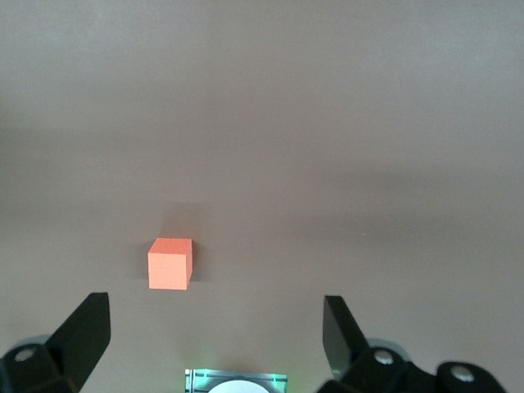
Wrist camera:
How far is the orange block at column 169, row 257 in front of your fingers, counting only the gripper's forward direction?
40 centimeters
sideways move needed to align with the orange block at column 169, row 257?
10 centimeters left
